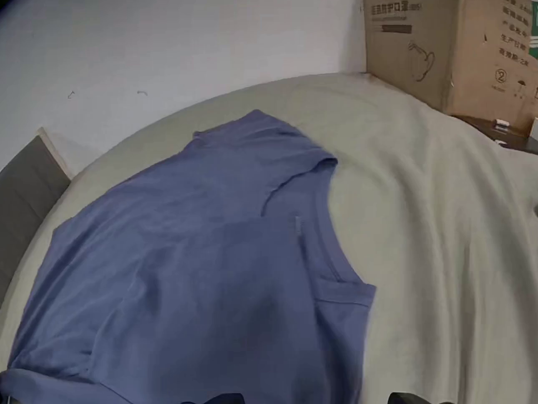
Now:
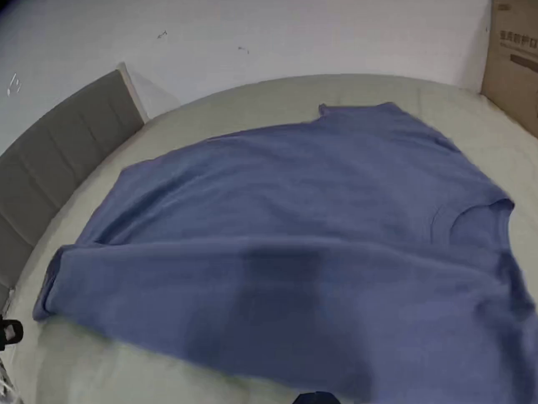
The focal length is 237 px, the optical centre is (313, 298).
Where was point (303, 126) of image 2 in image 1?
[175, 158]
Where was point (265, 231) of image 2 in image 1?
[136, 252]
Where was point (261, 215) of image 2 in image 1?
[135, 241]
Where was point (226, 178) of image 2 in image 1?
[118, 220]
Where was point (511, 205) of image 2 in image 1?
[335, 162]
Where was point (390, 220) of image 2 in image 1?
[216, 214]
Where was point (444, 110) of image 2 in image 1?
[307, 100]
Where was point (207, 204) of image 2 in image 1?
[105, 244]
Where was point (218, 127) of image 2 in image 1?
[119, 175]
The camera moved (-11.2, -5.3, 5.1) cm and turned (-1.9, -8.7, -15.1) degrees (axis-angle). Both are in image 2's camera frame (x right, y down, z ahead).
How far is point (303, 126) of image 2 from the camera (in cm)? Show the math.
In image 1: (175, 158)
Lens distortion: too large to triangulate
Depth ≈ 32.6 cm
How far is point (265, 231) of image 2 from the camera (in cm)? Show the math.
In image 1: (136, 252)
Lens distortion: too large to triangulate
Depth ≈ 21.0 cm
